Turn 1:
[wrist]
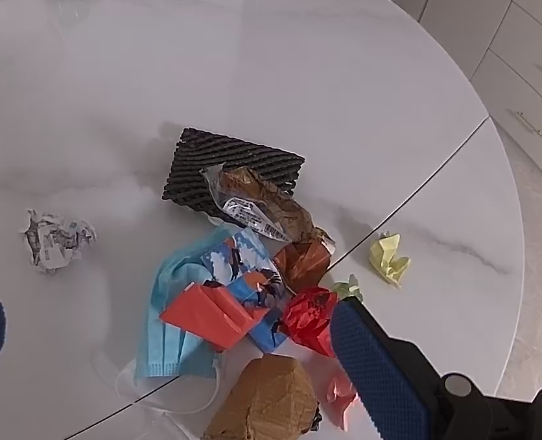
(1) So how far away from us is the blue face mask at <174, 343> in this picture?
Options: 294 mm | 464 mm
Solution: 294 mm
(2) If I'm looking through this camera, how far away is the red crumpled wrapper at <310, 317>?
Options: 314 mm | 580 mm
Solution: 314 mm
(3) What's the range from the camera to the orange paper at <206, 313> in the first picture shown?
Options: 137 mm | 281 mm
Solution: 281 mm
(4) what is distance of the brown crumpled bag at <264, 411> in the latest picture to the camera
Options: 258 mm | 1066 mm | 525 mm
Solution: 258 mm
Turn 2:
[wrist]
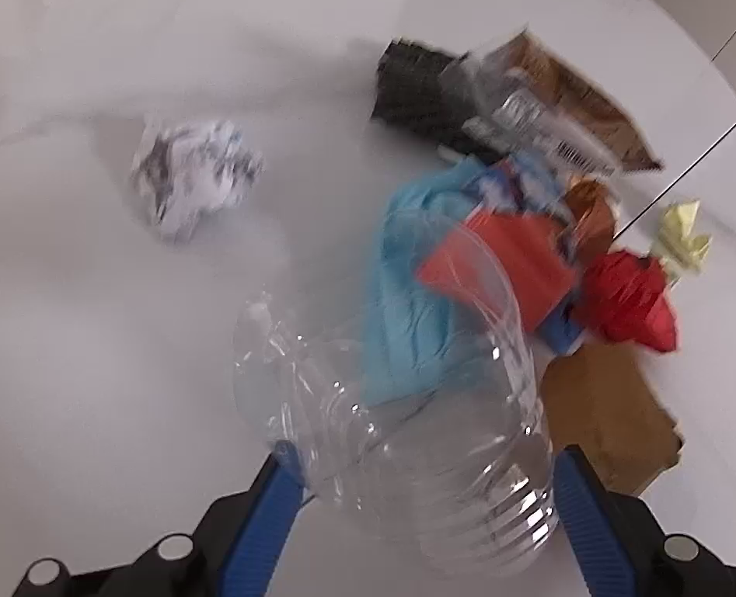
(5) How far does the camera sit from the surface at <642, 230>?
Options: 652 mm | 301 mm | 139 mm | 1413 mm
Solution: 301 mm
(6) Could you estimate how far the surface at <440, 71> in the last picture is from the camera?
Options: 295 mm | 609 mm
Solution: 295 mm
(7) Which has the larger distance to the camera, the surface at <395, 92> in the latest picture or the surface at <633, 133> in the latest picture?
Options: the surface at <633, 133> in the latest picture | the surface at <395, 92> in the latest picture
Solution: the surface at <395, 92> in the latest picture
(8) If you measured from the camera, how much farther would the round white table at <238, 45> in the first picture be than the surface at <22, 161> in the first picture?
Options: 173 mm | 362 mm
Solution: 173 mm
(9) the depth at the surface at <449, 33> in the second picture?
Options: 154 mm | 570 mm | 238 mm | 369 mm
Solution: 369 mm
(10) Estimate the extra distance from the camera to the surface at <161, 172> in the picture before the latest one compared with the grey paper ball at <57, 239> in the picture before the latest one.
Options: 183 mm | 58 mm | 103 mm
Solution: 103 mm
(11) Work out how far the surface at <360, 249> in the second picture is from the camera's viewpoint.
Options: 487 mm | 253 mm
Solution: 253 mm
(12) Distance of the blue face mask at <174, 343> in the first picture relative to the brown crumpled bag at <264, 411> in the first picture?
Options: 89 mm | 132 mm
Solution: 89 mm
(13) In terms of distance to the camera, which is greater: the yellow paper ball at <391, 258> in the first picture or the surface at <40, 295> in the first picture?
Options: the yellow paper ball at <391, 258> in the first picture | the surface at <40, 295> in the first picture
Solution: the yellow paper ball at <391, 258> in the first picture
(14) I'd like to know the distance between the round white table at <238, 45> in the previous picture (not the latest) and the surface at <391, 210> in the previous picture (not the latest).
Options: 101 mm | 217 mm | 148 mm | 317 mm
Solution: 317 mm
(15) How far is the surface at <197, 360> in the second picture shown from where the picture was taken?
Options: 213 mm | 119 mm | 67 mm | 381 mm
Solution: 213 mm
